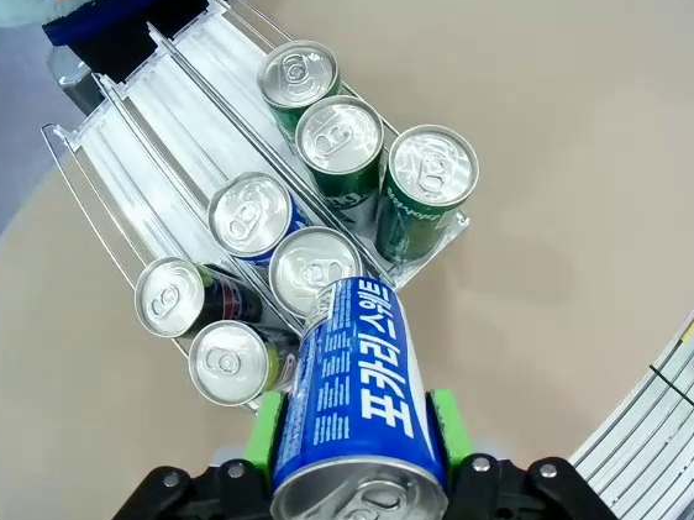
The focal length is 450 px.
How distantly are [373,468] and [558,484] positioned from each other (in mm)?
46

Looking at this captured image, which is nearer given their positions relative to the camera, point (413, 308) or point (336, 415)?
point (336, 415)

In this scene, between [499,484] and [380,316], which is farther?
[380,316]

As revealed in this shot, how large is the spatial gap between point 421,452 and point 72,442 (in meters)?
0.447

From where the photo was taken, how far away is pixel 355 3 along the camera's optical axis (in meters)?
0.427

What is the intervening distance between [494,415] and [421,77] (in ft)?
1.052

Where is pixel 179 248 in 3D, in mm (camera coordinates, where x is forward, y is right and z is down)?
(396, -156, -11)

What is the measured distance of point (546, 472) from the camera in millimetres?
95

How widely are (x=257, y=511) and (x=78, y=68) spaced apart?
137.1 centimetres

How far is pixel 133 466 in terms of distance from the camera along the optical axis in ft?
1.234

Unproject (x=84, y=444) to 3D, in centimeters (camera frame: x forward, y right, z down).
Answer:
(38.5, -27.9, 19.1)

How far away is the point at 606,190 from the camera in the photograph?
37.0cm

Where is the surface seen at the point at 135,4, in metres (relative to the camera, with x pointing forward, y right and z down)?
(0.473, -0.281, -0.339)

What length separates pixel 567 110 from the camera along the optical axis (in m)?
0.385

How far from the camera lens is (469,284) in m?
0.371

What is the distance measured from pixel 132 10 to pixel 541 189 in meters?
0.547

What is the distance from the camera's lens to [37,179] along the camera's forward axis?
147.9 centimetres

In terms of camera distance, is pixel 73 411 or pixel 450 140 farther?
pixel 73 411

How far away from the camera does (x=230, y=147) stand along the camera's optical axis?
408 mm

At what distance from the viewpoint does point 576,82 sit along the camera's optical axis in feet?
1.276

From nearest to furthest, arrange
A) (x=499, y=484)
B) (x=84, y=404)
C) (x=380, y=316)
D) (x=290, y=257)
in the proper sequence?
1. (x=499, y=484)
2. (x=380, y=316)
3. (x=290, y=257)
4. (x=84, y=404)

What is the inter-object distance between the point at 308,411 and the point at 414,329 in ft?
0.850

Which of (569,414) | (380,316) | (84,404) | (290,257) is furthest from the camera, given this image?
(84,404)
